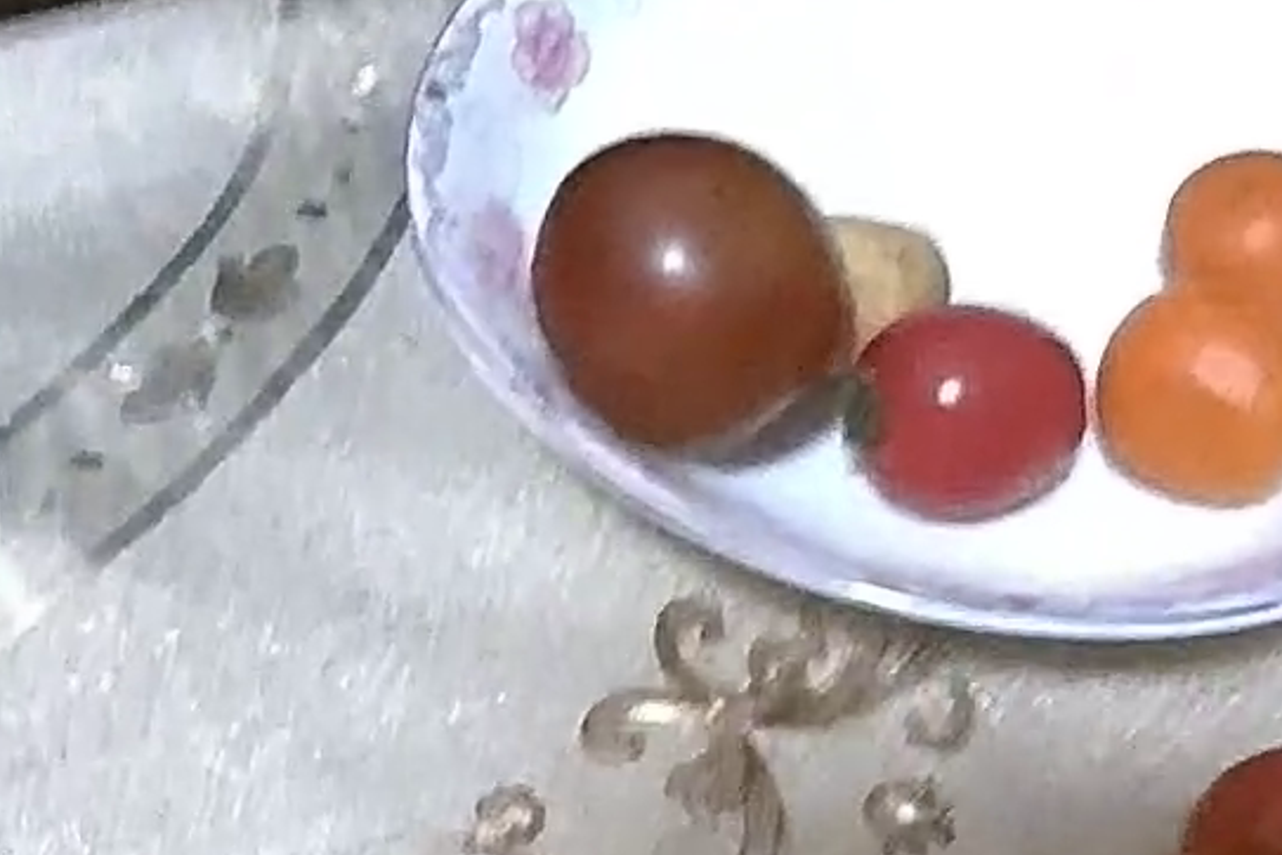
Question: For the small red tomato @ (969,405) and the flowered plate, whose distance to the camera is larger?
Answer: The flowered plate.

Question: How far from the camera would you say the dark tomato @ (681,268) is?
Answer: Approximately 8.6 in.

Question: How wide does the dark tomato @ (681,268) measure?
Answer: Approximately 1.6 in.

